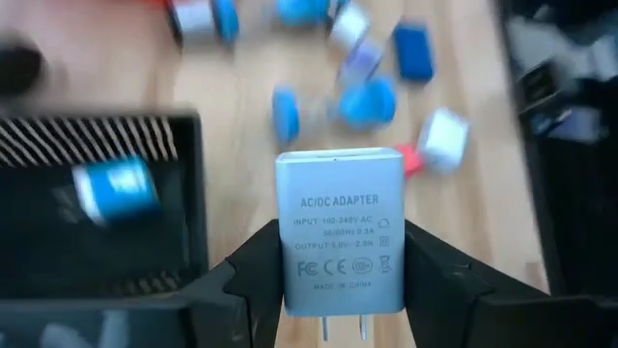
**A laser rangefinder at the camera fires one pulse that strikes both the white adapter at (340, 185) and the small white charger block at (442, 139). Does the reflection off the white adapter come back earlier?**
yes

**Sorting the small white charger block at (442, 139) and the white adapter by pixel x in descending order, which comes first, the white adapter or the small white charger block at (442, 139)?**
the small white charger block

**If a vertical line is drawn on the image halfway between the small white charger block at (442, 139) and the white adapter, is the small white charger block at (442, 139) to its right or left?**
right

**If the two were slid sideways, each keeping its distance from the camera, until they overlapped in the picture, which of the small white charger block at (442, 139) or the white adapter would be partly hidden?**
the small white charger block

